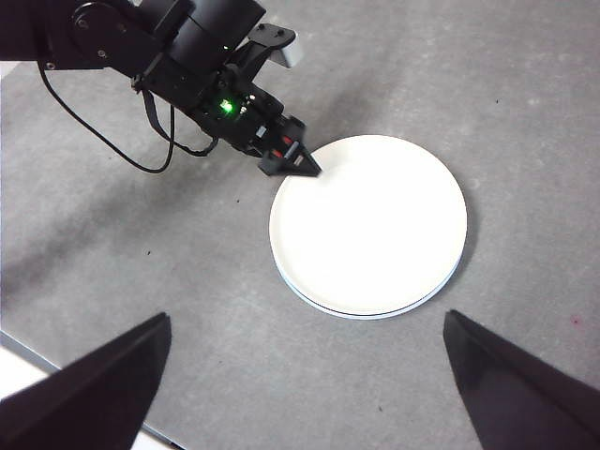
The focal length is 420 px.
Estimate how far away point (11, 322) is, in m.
0.496
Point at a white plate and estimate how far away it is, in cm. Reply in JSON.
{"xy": [367, 234], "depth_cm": 46.5}
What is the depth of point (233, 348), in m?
0.431
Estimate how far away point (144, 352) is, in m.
0.104
